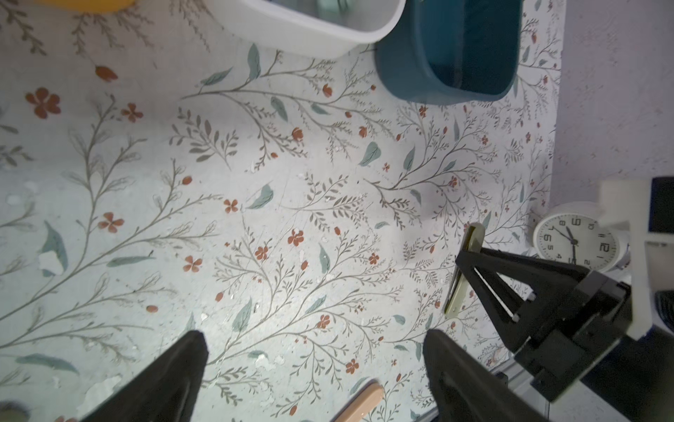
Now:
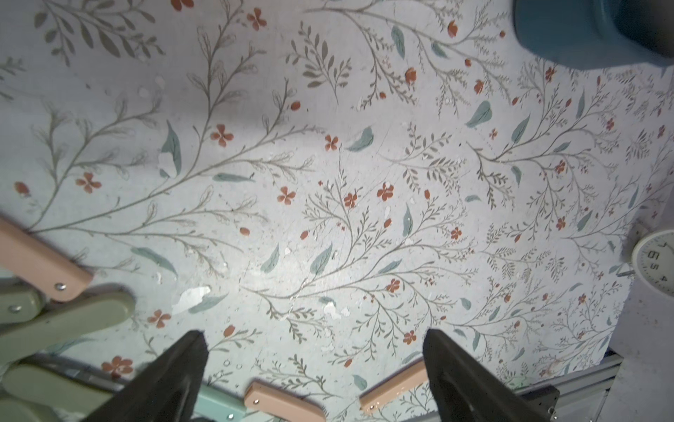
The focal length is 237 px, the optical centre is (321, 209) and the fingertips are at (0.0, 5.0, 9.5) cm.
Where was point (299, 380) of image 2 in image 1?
out of view
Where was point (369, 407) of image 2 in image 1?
out of view
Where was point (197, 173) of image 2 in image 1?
[88, 264]
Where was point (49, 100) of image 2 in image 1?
out of view
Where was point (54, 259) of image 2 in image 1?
out of view
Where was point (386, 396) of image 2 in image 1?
out of view
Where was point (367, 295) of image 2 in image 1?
[298, 338]
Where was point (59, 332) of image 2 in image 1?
out of view
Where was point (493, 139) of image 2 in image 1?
[387, 171]
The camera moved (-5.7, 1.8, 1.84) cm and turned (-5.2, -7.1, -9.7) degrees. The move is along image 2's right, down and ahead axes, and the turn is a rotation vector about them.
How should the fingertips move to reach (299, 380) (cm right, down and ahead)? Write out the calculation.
Match in image 1: out of view, so can't triangulate
Depth ~ 23.8 cm
Right of the camera ~ -2.2 cm
Down from the camera ~ 16.0 cm
From the fingertips = (right, down, depth) - fingertips = (-2.2, 16.0, 23.8) - (0.0, 5.0, 9.5) = (-2.2, 11.0, 14.3) cm
Would the fingertips close on that exact spot? no
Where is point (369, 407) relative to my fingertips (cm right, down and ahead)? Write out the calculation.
Match in image 1: out of view, so can't triangulate
Depth ~ 26.5 cm
Right of the camera ~ 5.5 cm
Down from the camera ~ 20.7 cm
From the fingertips = (right, down, depth) - fingertips = (5.5, 20.7, 26.5) - (0.0, 5.0, 9.5) = (5.5, 15.7, 17.0) cm
Would the fingertips close on that exact spot? no
